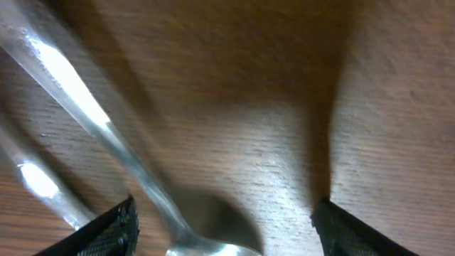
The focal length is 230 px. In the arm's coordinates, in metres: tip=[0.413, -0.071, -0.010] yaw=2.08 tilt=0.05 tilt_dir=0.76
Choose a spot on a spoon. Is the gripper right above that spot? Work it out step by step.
Spoon: pixel (27, 20)
Spot straight below the gripper: (224, 208)
Gap right in the picture ≈ -0.052 m
Gap up in the picture ≈ 0.071 m
Picture right, in the arm's axes = (cos(yaw), sin(yaw)) = (cos(2.08), sin(2.08)) = (-0.487, 0.873)
Picture up, in the arm's axes = (-sin(yaw), cos(yaw)) = (-0.873, -0.487)
Move = gap right * picture right + gap up * picture up = -0.052 * (-0.487, 0.873) + 0.071 * (-0.873, -0.487) = (-0.037, -0.080) m
New position = tip + move = (0.413, -0.071) + (-0.037, -0.080) = (0.376, -0.151) m
Length of the move = sqrt((-0.037)^2 + (-0.080)^2) = 0.088 m
Lined up (within 0.02 m)? 0.088 >= 0.02, so no
